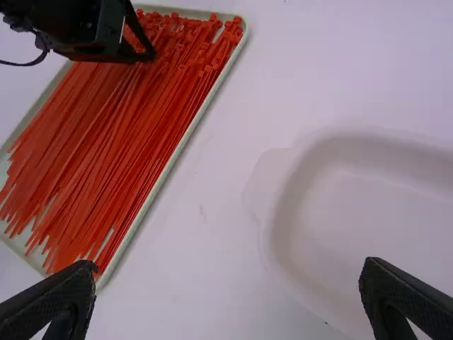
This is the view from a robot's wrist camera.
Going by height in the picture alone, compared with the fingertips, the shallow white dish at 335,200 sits higher.
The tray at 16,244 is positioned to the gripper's left.
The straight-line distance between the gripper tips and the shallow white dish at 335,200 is 7 in.
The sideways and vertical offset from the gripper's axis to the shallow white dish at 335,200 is 4 in right and 2 in down.
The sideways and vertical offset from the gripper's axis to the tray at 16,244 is 10 in left and 6 in down.
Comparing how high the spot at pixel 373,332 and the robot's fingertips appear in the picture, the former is lower.
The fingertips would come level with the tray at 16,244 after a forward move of 7 in.
